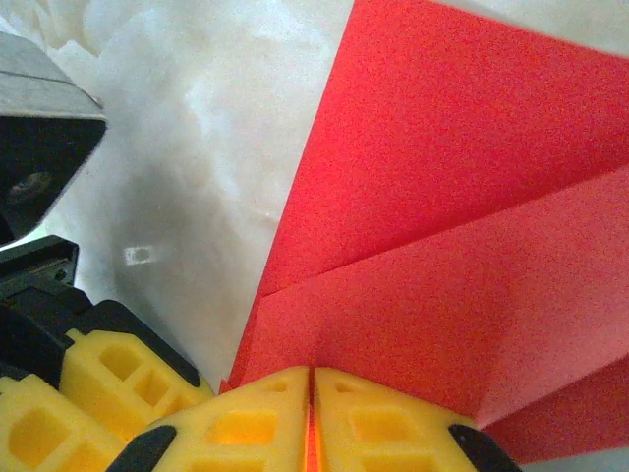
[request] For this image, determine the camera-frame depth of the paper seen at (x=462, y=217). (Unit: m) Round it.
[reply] 0.07 m
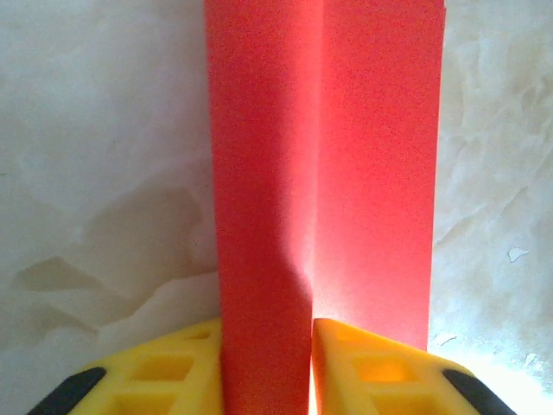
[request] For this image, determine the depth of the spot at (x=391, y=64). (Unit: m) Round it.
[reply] 0.10 m
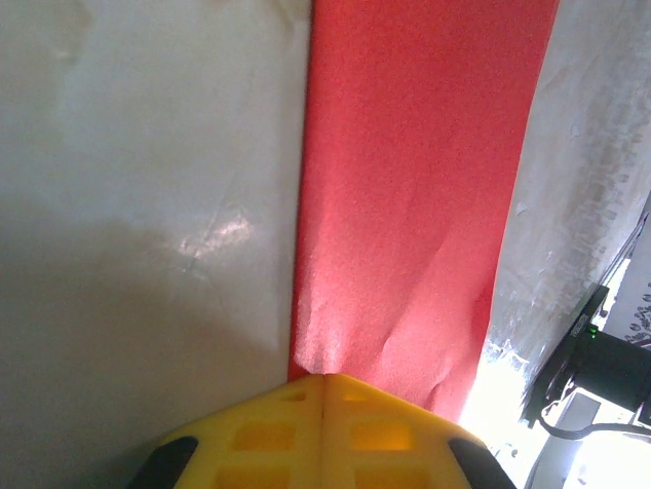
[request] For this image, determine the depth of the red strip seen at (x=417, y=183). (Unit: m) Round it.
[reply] 0.09 m
